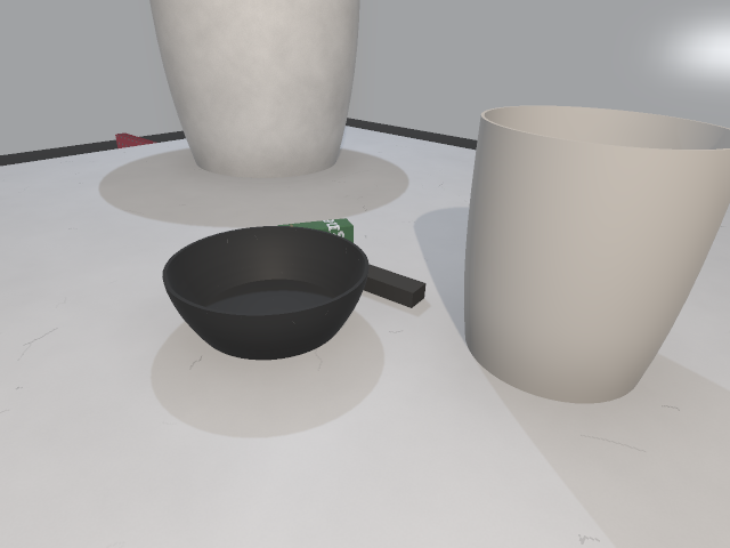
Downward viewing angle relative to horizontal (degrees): 27
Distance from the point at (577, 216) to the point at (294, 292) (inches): 6
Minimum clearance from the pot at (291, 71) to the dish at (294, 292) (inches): 8
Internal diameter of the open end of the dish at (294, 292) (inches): 4
